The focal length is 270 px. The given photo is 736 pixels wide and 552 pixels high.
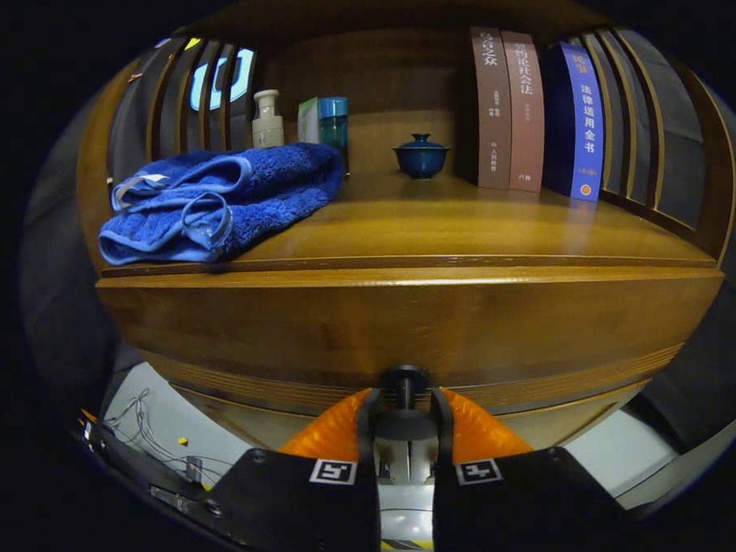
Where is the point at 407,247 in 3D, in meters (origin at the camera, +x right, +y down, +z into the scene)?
(0.017, -0.014, 0.118)

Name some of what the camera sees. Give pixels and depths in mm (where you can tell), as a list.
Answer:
- knob (404, 379): 120 mm
- lidded bowl (422, 155): 287 mm
- cabinet (706, 169)
- tabletop (453, 226): 141 mm
- towel (223, 197)

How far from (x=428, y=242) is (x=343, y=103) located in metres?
0.280

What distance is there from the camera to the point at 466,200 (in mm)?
202

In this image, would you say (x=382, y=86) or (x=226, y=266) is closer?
(x=226, y=266)

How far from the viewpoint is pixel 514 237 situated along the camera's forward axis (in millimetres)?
122

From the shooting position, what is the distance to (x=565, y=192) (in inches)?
9.38

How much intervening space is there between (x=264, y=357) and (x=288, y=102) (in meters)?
0.474

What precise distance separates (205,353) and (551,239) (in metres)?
0.220

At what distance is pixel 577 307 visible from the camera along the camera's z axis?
0.306ft

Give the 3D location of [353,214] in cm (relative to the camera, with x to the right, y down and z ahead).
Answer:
(-1.1, -4.8, 18.0)

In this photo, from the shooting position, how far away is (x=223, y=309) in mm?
119

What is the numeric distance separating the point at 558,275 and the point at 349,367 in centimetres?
11.1

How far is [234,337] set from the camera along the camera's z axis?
0.129 metres

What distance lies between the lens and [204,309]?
4.80 inches

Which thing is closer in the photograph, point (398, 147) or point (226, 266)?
point (226, 266)

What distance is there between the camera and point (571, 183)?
0.222 meters
